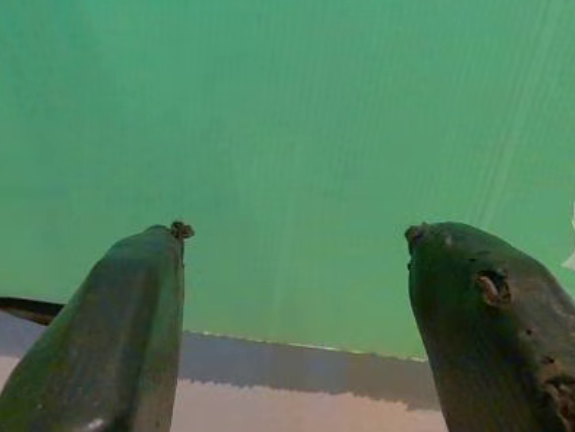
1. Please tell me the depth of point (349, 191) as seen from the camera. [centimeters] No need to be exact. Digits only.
21
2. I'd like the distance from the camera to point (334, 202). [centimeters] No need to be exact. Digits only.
21
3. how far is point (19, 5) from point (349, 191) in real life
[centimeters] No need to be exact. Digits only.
13
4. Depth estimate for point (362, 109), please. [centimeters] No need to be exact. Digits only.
20
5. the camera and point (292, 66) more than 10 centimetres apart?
Yes.
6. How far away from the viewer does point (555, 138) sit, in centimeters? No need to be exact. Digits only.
20
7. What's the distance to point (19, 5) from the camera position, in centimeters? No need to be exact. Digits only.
18
